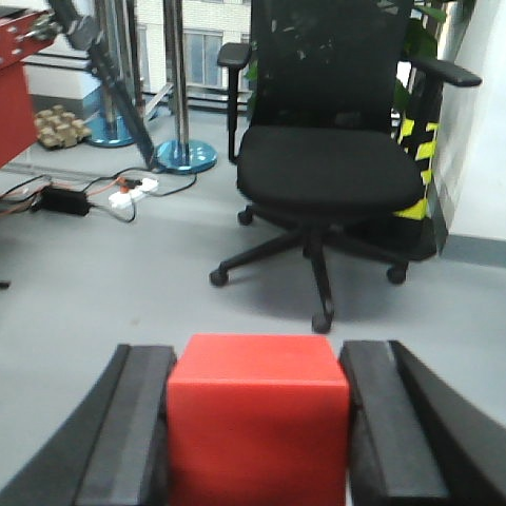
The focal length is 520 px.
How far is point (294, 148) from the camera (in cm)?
150.5
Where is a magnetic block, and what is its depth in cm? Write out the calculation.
Location: (257, 403)
Opposite edges: (168, 420), (348, 420)
Apparent size = 348 - 168 = 180 px
Real size ≈ 3.2 cm
Distance from the camera = focal length * real size / apparent size = 520 * 3.2 / 180 = 9.2 cm
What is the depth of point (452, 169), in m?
1.802
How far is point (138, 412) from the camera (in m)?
0.087
